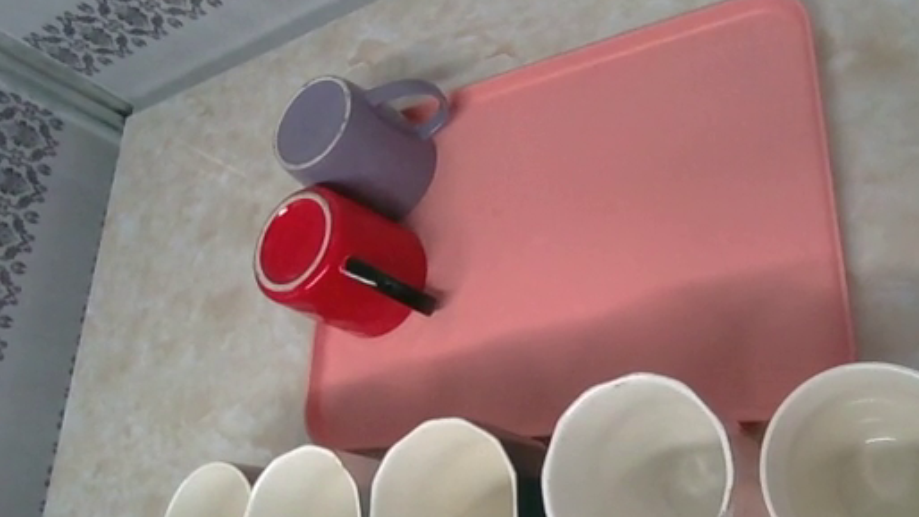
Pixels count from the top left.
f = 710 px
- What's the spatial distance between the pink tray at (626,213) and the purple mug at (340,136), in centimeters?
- ~19.8 cm
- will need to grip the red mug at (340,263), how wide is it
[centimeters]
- ~8.1 cm
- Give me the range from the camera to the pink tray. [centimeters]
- ~44.9 cm
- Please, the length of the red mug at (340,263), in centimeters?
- ~12.9 cm
